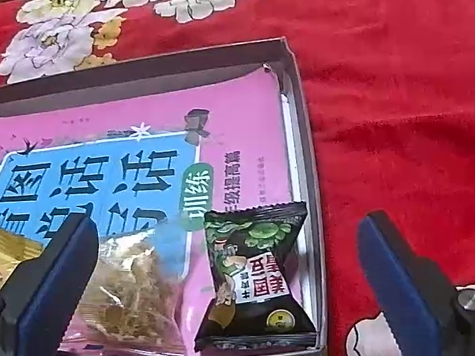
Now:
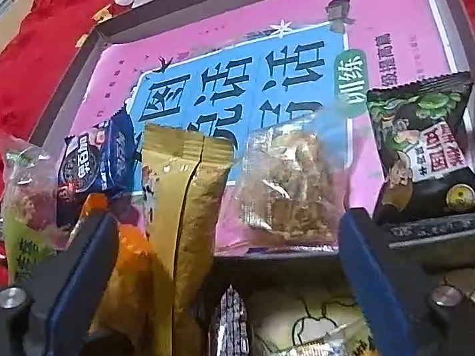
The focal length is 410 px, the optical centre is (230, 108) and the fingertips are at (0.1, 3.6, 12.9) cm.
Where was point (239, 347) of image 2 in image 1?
out of view
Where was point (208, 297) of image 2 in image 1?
out of view
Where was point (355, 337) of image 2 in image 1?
out of view
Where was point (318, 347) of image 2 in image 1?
out of view
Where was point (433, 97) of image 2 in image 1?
[264, 226]
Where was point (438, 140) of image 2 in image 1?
[262, 268]
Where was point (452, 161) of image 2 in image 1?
[273, 288]
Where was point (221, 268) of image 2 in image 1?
out of view
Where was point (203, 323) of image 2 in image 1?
out of view
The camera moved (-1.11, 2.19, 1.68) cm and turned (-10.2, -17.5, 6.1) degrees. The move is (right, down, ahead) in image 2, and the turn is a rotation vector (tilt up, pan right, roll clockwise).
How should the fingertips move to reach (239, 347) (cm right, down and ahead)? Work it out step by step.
Same point in image 1: out of view, so can't triangulate
Depth ≈ 12.9 cm
Right of the camera ≈ 0.3 cm
Down from the camera ≈ 8.6 cm
From the fingertips = (right, down, depth) - fingertips = (0.3, 8.6, 12.9) - (0.1, 3.6, 12.9) = (0.2, 5.0, 0.0) cm
If I closed now, would that point be between the fingertips? no
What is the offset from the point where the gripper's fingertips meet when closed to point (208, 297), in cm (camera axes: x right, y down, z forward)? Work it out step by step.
Same point in image 1: out of view, so can't triangulate
Depth ≈ 15.1 cm
Right of the camera ≈ -0.9 cm
Down from the camera ≈ 7.5 cm
From the fingertips = (right, down, depth) - fingertips = (-0.9, 7.5, 15.1) - (0.1, 3.6, 12.9) = (-1.0, 3.9, 2.2) cm
If I closed now, would that point be between the fingertips? no
